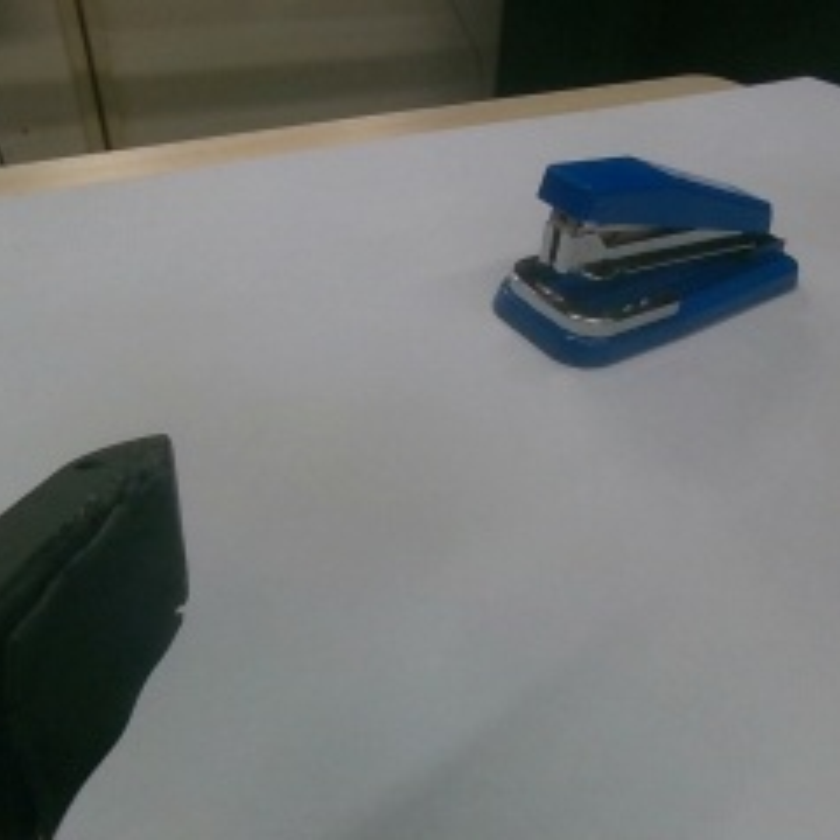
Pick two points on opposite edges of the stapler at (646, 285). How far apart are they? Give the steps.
Physical size ≈ 7.1 cm
Edges: (622, 359), (684, 173)
Size in pixels = √((684 - 622)² + (359 - 173)²) = 196 px
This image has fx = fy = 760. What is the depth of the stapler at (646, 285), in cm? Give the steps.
Distance from the camera = focal length × physical size / size in pixels = 760 × 7.1 / 196 = 27.5 cm
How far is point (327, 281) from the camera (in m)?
0.306
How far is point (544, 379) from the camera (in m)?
0.262
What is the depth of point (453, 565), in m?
0.195
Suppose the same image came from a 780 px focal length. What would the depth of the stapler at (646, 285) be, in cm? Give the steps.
Distance from the camera = focal length × physical size / size in pixels = 780 × 7.1 / 196 = 28.3 cm
